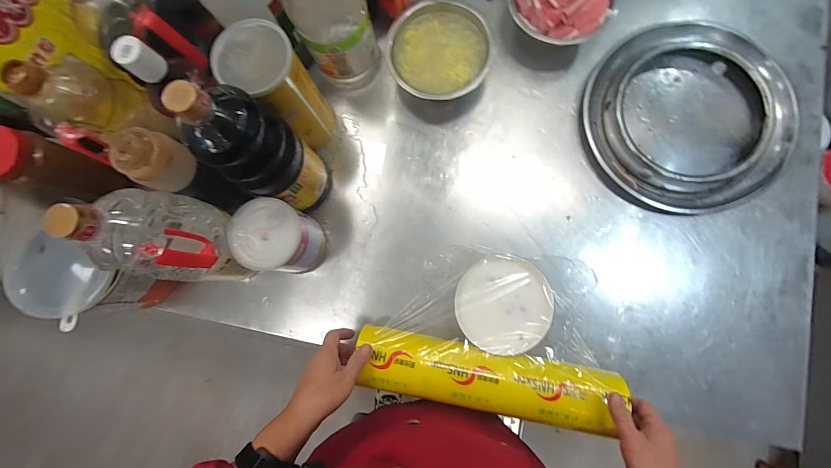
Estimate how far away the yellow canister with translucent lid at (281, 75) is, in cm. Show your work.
Opposite edges: (215, 41), (338, 126)
Physical size ≈ 22.5 cm
Apparent size = sqrt((338 - 215)^2 + (126 - 41)^2) = 150 px
Focal length ≈ 360 px
Distance = focal length * physical size / apparent size = 360 * 22.5 / 150 = 54.0 cm
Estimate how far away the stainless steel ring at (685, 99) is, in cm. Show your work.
Opposite edges: (579, 116), (798, 116)
Physical size ≈ 34.8 cm
Apparent size = 798 - 579 = 219 px
Distance = focal length * physical size / apparent size = 360 * 34.8 / 219 = 57.2 cm
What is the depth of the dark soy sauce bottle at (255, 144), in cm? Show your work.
Opposite edges: (167, 83), (321, 201)
Physical size ≈ 25.6 cm
Apparent size = sqrt((321 - 167)^2 + (201 - 83)^2) = 194 px
Distance = focal length * physical size / apparent size = 360 * 25.6 / 194 = 47.5 cm
